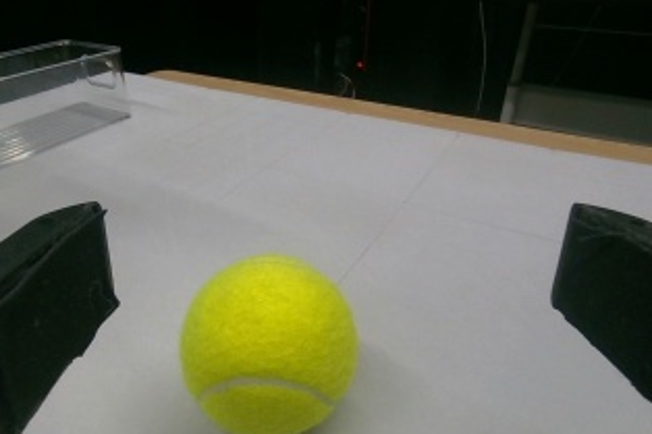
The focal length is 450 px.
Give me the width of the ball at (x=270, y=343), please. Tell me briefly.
Around 6 centimetres, I'd say.
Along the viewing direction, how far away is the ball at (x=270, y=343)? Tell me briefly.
14 centimetres from the camera.
